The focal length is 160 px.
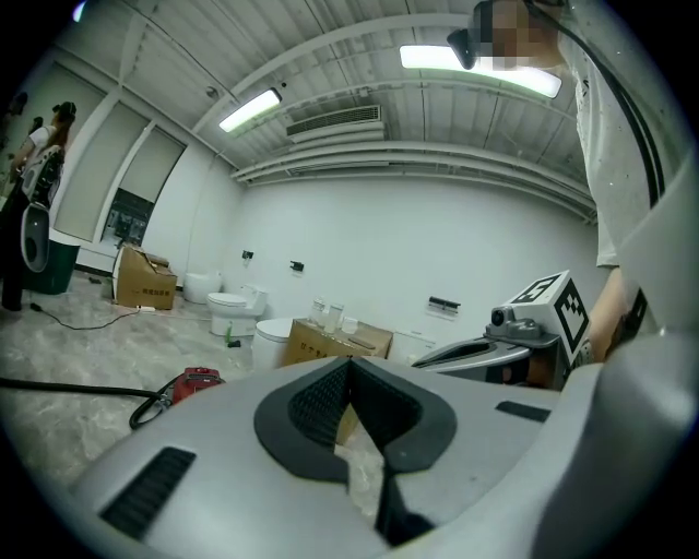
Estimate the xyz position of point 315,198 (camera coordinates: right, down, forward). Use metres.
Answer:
(-0.491, -1.186, 2.321)

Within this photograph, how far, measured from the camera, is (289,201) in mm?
2508

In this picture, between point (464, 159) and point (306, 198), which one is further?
point (306, 198)

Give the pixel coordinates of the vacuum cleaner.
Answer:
[192,385]

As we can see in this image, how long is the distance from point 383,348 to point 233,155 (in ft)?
13.863

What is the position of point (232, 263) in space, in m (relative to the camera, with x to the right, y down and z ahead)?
(-2.228, -0.253, 2.800)

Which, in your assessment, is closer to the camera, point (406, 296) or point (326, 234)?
point (406, 296)

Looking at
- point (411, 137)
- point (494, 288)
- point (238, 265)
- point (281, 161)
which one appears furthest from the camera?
point (238, 265)

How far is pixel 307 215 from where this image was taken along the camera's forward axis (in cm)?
230.6

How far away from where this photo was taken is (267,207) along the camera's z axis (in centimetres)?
270.5

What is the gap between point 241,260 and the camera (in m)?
2.699

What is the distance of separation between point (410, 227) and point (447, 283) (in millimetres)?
728

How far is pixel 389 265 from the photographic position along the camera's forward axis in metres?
1.764

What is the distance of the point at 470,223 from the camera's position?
1.518 meters

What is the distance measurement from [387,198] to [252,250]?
2314 millimetres

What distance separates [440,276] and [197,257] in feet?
13.313

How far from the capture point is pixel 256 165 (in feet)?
7.880

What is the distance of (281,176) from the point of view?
2699 mm
